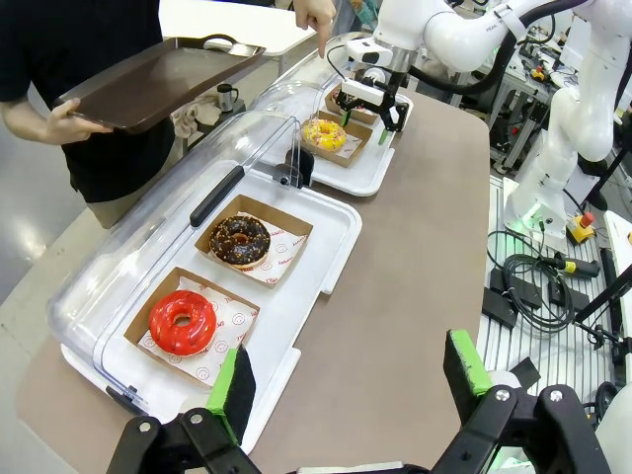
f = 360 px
(1) Find the real distance, not the image one, between point x=382, y=139 and point x=268, y=387. Measure in centimetres.
Solution: ~54.4 cm
(2) Which lies at a shorter distance from the camera: point x=603, y=358 or point x=191, y=310?
Solution: point x=191, y=310
(3) Need depth of point x=497, y=246 from the camera. Measure in centimetres.
Solution: ~85.8 cm
(4) How far from the camera would you say point x=25, y=170 is in centimetres?
Solution: ~178.7 cm
